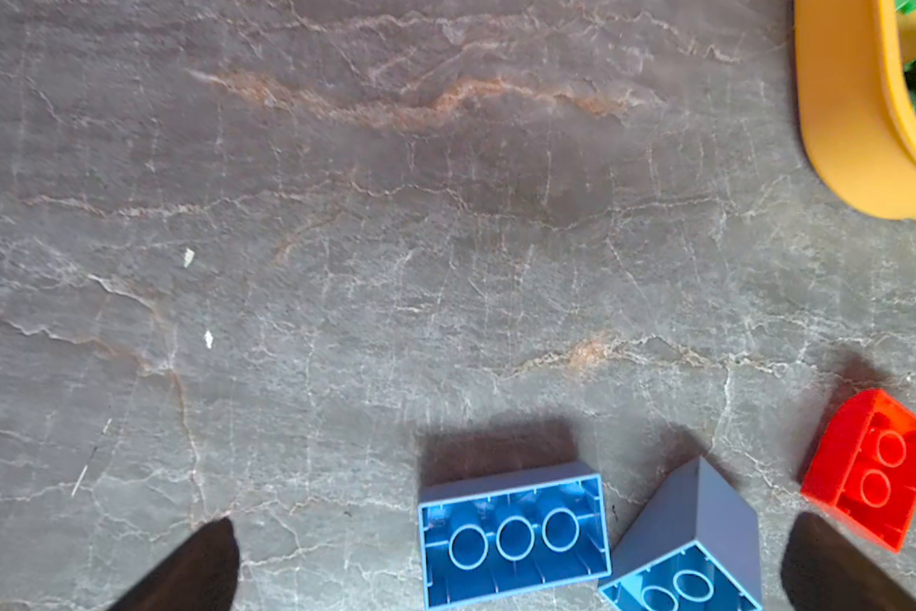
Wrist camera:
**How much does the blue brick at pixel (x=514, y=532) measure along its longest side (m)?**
The longest visible dimension of the blue brick at pixel (x=514, y=532) is 0.064 meters.

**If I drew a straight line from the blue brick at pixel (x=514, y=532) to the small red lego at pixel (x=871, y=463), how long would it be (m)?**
Straight-line distance, the blue brick at pixel (x=514, y=532) to the small red lego at pixel (x=871, y=463): 0.145 meters.

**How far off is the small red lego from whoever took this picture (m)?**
Relative to the camera, the small red lego sits at a depth of 0.221 meters.

